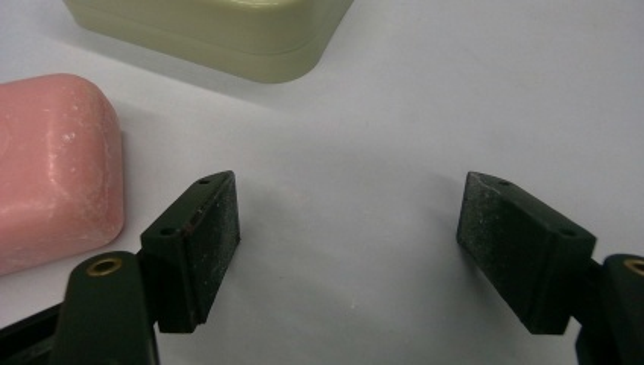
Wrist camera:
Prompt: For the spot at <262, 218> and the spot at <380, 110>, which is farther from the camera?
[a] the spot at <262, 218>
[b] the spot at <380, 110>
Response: b

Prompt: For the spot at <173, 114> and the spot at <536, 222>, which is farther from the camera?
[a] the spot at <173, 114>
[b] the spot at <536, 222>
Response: a

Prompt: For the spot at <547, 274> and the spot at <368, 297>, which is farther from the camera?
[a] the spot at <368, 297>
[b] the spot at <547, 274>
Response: a

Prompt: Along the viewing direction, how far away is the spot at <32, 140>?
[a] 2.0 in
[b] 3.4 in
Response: b

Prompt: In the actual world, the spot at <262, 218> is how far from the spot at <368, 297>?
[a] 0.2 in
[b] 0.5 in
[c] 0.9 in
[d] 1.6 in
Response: d

